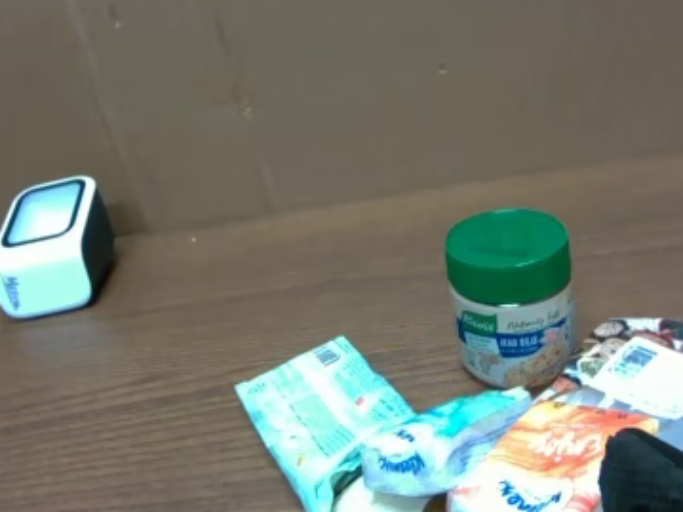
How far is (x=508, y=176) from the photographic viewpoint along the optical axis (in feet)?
1.995

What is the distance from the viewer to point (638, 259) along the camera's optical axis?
1.454 feet

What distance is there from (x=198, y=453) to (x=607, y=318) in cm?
26.3

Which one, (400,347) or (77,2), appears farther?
(77,2)

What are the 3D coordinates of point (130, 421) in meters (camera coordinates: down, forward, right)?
(0.108, 0.399, -0.138)

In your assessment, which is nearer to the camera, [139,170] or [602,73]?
[602,73]

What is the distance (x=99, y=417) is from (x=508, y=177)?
42.3 cm

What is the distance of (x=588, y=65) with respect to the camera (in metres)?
0.552

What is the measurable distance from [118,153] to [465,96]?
1.176 ft

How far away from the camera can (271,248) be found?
579 millimetres

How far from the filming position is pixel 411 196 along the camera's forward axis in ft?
2.014

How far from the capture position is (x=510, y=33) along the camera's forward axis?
544 millimetres

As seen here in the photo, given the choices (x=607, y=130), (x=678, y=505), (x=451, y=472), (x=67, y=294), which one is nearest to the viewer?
(x=678, y=505)

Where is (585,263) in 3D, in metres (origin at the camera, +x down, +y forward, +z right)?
(0.005, 0.452, 0.174)

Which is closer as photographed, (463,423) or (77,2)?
(463,423)

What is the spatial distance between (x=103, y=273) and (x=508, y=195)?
1.285 ft

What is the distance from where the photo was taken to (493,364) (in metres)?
0.350

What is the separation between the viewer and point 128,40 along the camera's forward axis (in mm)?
578

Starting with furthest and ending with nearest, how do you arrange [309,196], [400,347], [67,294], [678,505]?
1. [309,196]
2. [67,294]
3. [400,347]
4. [678,505]

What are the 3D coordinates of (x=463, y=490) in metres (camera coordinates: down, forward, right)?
(0.086, 0.234, 0.045)

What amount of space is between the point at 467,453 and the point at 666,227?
12.02 inches

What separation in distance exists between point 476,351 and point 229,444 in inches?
6.03

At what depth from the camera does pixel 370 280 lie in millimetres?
492
